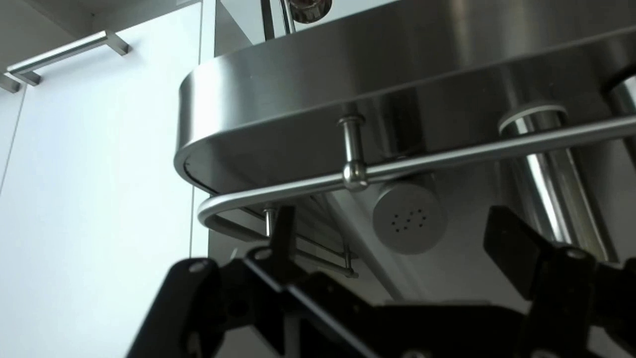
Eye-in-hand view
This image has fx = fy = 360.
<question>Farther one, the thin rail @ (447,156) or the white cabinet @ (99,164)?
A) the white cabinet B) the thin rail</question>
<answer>A)</answer>
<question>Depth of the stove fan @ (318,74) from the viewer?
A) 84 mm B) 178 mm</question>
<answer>B)</answer>
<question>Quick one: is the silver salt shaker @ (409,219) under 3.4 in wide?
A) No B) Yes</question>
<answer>B)</answer>
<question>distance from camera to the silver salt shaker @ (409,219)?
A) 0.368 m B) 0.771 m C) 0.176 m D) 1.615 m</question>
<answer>C)</answer>
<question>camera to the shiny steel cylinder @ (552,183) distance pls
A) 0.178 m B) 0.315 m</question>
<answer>A)</answer>
